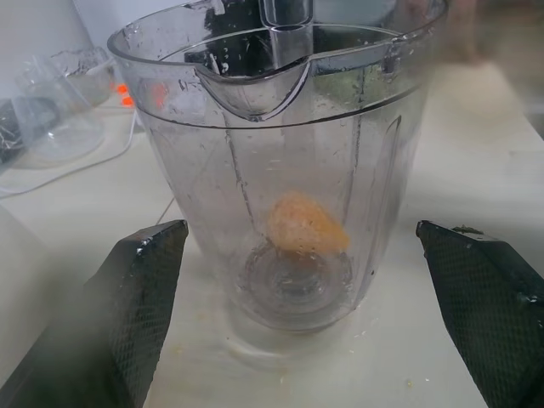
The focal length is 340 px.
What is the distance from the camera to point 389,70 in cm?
9.0

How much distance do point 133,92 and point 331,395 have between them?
178mm

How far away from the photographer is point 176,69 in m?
0.085

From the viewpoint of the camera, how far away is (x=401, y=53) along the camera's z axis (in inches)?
3.43

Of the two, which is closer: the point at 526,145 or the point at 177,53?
the point at 177,53

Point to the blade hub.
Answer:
(292, 280)

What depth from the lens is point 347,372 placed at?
0.628 ft

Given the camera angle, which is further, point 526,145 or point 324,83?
point 526,145

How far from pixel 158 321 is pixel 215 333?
155 mm

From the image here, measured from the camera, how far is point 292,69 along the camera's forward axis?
0.080 m

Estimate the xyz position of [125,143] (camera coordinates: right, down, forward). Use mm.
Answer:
(-191, -82, 440)

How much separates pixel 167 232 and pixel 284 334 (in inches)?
6.08

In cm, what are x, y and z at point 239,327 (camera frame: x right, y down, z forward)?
(-2.1, 8.0, 22.0)

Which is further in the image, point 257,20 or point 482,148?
point 482,148

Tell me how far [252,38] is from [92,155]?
0.321m

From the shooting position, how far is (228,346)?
21.1 centimetres

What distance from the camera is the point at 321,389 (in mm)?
186

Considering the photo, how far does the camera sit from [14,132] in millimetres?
432
